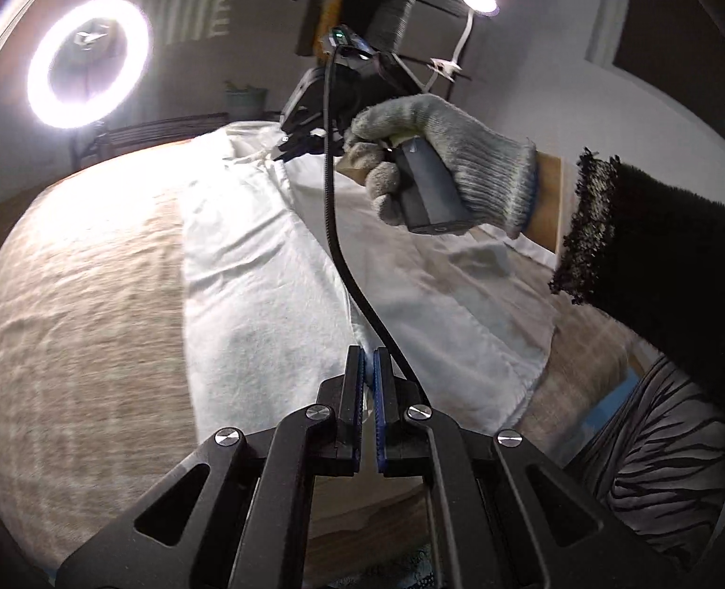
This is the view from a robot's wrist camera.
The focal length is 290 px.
The z-distance from the camera to the white shirt seen at (270, 285) is 18.3 cm.
The z-distance from the camera to point (453, 404) is 15.7 cm.
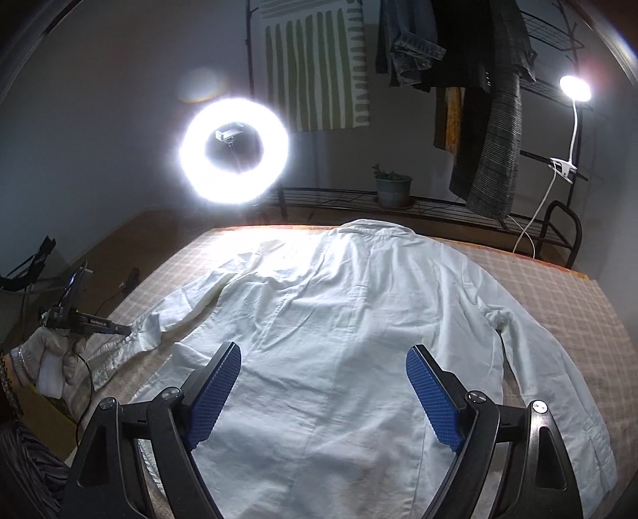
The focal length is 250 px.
The z-distance from the camera to point (281, 76) is 60.6 cm.
The z-distance from the camera to point (229, 330) is 29.4 cm.
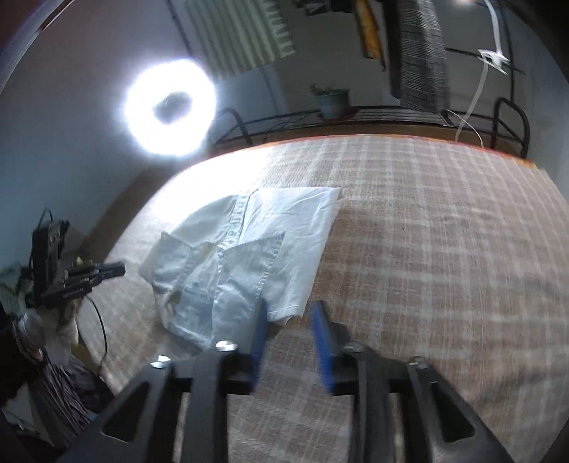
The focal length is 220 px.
The z-distance from the camera to the black metal rack seen at (356, 121) is 64.9 cm.
The z-distance from the camera to the plant pot seen at (333, 102) is 65.2 cm.
